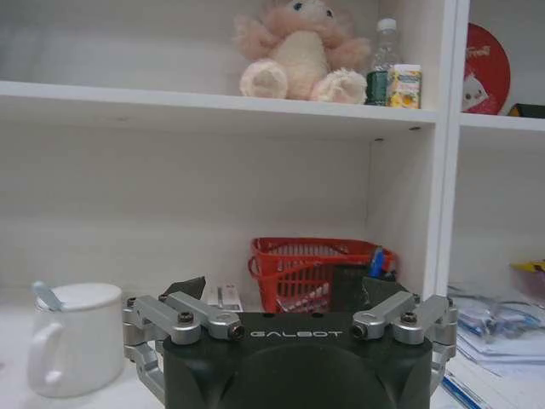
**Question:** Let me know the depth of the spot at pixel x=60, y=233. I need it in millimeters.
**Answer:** 675

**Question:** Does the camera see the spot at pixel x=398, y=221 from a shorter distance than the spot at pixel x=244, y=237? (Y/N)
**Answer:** Y

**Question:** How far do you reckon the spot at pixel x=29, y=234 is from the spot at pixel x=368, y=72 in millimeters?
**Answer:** 731

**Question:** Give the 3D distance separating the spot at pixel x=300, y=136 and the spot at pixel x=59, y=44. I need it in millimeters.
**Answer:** 509

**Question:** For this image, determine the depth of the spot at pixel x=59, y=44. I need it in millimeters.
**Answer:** 649

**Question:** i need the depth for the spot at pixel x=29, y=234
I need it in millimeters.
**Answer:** 670

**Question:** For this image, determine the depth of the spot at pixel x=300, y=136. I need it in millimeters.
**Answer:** 682

